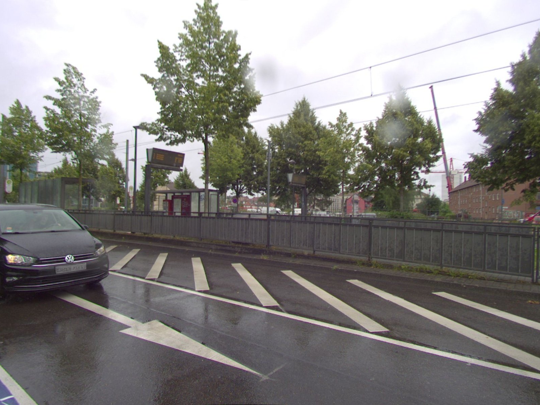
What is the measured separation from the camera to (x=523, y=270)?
6208 millimetres

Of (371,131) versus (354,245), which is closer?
(354,245)

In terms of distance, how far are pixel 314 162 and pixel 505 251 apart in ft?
90.0

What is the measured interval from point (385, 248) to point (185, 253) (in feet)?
19.6

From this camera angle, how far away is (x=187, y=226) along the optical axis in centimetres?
1152

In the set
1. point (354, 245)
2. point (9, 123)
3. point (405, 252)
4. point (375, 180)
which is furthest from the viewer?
point (375, 180)

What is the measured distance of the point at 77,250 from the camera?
638 cm

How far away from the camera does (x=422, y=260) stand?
7096 millimetres

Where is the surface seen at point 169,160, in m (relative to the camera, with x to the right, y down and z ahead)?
(-4.28, -1.72, 14.03)

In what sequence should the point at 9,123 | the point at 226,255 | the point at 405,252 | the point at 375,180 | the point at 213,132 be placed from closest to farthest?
1. the point at 405,252
2. the point at 226,255
3. the point at 213,132
4. the point at 9,123
5. the point at 375,180

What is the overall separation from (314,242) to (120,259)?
216 inches

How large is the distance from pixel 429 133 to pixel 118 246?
85.9ft

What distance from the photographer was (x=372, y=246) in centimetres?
775

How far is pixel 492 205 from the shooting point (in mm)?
78446

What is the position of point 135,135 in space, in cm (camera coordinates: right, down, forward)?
(-569, -274, 1385)

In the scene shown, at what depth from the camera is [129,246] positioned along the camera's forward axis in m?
12.3

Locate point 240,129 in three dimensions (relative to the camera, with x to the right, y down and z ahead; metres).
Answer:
(-1.01, -2.38, 11.19)

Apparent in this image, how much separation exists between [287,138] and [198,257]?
27343mm

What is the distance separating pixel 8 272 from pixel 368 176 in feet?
98.6

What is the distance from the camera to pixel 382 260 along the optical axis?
25.6ft

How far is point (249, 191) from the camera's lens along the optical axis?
137 feet

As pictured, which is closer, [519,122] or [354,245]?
[354,245]

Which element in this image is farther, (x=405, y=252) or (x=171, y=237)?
(x=171, y=237)
